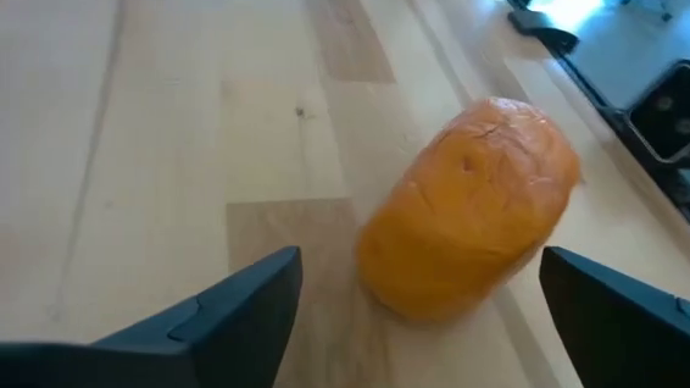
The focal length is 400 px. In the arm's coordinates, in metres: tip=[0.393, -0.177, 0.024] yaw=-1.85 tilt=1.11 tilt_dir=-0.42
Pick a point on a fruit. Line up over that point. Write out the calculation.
Fruit: at (469, 210)
Where the gripper would land: (429, 264)
Offset right in the picture: about 0.005 m
Offset up in the picture: about 0.005 m
Picture right, in the arm's axes = (cos(yaw), sin(yaw)) = (cos(-1.85), sin(-1.85)) = (-0.276, -0.961)
Picture up, in the arm's axes = (-sin(yaw), cos(yaw)) = (0.961, -0.276)
Move = offset right * picture right + offset up * picture up = 0.005 * (-0.276, -0.961) + 0.005 * (0.961, -0.276) = (0.003, -0.006) m
Goal = tip + move = (0.393, -0.177) + (0.003, -0.006) = (0.396, -0.183) m
Distance to move = sqrt(0.003^2 + (-0.006)^2) = 0.007 m
Lined up before moving (within 0.02 m)? 0.007 < 0.02, so yes
